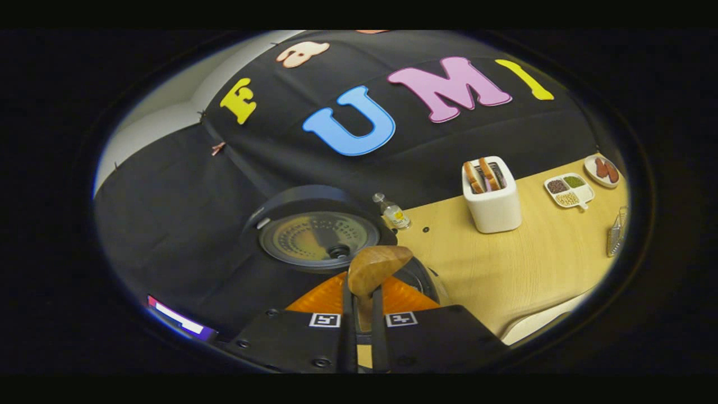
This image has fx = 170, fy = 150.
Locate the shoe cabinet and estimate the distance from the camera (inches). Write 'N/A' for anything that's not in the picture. N/A
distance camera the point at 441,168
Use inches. 22.6 inches
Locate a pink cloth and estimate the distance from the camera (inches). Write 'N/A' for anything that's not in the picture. N/A
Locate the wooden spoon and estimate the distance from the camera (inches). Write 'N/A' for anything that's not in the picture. 374,269, 4.1 inches
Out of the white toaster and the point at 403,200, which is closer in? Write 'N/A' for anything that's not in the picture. the white toaster
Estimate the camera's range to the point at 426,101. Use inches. 15.2 inches
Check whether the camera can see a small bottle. yes
